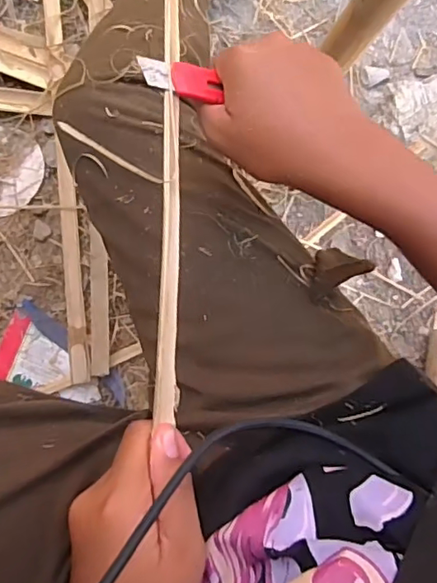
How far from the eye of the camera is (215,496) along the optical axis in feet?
1.120

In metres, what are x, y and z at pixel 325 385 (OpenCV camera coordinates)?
(0.070, 0.060, 0.383)

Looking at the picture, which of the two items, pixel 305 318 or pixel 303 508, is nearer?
pixel 303 508

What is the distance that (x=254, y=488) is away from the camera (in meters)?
0.340

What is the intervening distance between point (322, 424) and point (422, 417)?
0.072m

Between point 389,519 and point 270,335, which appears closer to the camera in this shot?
point 389,519

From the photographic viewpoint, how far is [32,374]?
2.290ft

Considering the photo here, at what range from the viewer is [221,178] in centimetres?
42.4

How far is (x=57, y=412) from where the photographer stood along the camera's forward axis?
1.210 ft

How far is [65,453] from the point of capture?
1.181ft

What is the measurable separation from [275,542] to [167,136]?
0.239 metres

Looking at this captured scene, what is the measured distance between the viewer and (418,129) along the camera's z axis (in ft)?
2.372

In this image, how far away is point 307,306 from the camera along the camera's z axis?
397mm

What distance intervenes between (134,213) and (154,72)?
11.6 cm

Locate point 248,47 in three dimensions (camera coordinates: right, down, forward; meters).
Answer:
(0.018, -0.151, 0.320)

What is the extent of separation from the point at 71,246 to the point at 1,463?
0.395 m

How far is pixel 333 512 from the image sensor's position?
0.324m

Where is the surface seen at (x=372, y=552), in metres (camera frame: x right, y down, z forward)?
(0.075, 0.127, 0.296)

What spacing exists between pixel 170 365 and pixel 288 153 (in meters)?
0.148

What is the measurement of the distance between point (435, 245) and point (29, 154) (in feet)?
1.872
